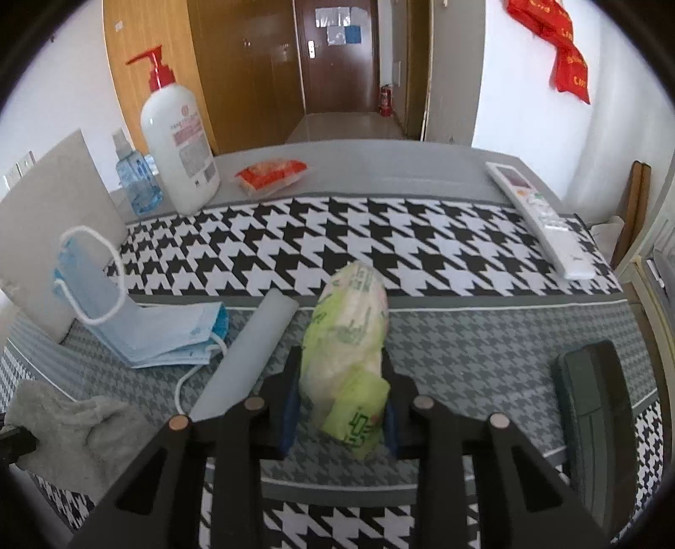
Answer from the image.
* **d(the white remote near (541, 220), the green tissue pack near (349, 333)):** 9 inches
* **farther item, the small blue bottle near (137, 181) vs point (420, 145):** point (420, 145)
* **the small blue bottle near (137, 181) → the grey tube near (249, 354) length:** 12 inches
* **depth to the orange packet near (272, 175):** 9 inches
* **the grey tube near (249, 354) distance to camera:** 5 inches
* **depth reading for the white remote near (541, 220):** 7 inches
